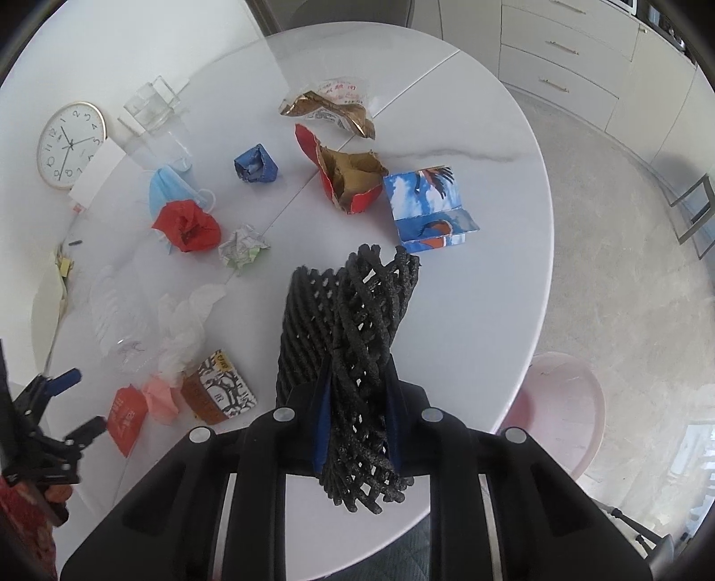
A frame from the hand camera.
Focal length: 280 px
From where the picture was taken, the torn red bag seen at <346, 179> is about 0.20m away.
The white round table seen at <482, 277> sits 0.18m from the camera.
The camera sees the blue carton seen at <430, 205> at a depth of 0.17m.
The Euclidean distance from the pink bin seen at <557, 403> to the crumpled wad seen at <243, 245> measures 0.60m.
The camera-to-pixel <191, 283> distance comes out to 0.24m.
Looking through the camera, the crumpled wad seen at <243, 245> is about 0.21m away.
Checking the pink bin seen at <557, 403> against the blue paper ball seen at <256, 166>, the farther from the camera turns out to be the pink bin.
